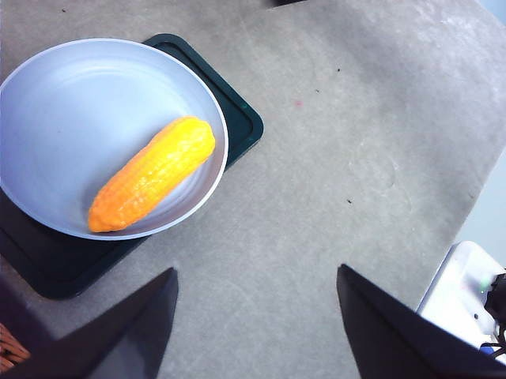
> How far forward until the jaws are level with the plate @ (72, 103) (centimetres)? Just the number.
23.5
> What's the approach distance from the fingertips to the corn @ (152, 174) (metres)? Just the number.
0.173
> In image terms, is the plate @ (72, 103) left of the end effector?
Yes.
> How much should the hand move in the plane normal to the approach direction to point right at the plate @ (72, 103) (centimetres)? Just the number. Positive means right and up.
-17.4, 2.9
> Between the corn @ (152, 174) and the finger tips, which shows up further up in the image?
The corn @ (152, 174).
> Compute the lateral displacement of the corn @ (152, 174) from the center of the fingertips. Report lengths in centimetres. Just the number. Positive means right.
-8.8
